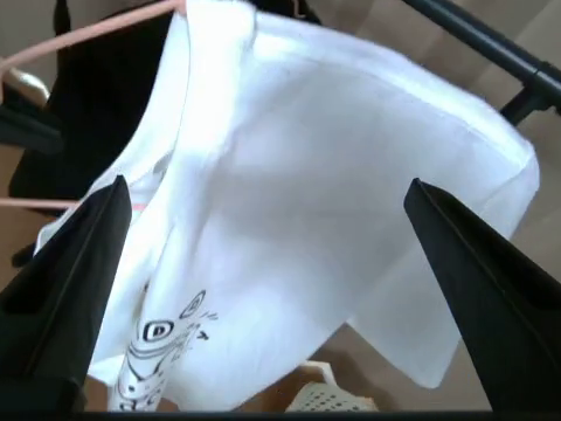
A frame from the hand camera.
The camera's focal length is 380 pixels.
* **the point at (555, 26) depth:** 55.8 centimeters
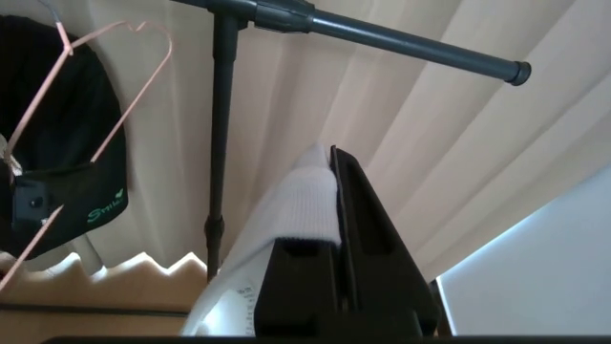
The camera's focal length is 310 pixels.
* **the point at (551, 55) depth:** 58.0 centimeters
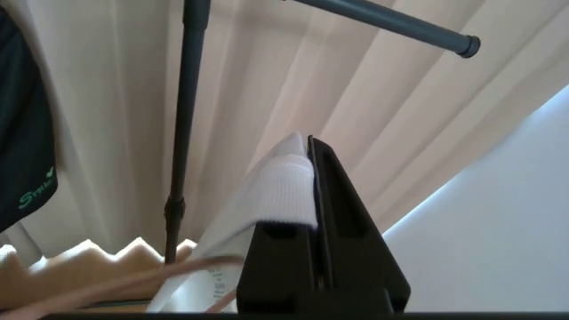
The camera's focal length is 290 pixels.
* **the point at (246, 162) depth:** 84.8 centimeters
